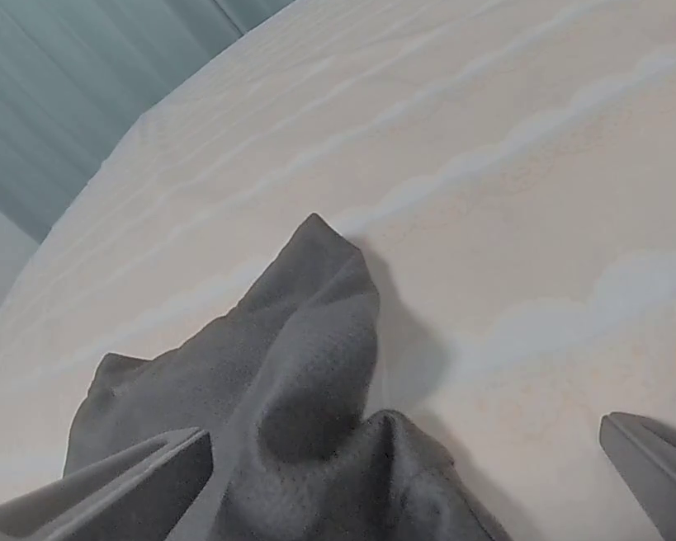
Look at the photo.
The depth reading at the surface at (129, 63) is 142.0 cm.
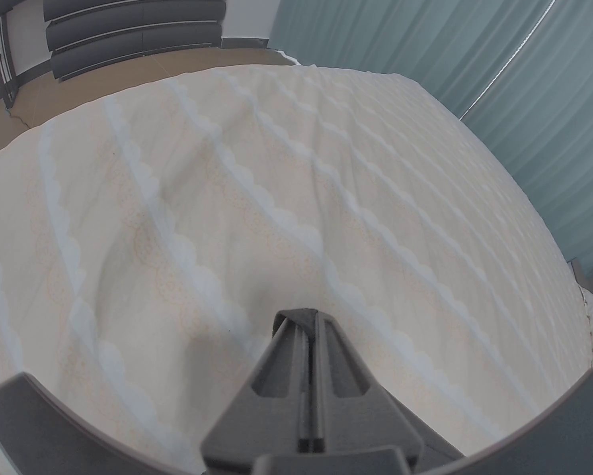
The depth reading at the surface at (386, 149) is 27.7 cm.
